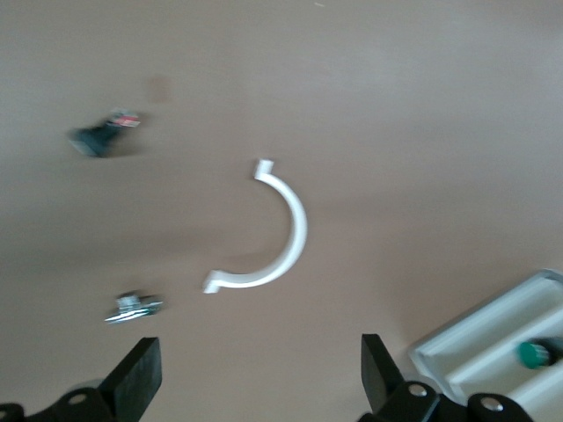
**Question:** Which horizontal way, in image terms, does the metal screw seen at 489,403 need to be moved to align with the gripper?
A: left
B: right
**Answer:** A

**Question:** Along the horizontal axis of the image, is the metal screw seen at 489,403 left or right of the curved white plastic strip seen at 217,279?
A: right
B: left
**Answer:** A

**Question:** Does forward motion of 0.2 m put the gripper's fingertips on the far side of the point level with the curved white plastic strip seen at 217,279?
A: Yes
B: No
**Answer:** B

**Question:** What depth direction, closer to the camera or farther from it, takes the curved white plastic strip seen at 217,279 to the metal screw seen at 489,403?
A: closer
B: farther
**Answer:** A

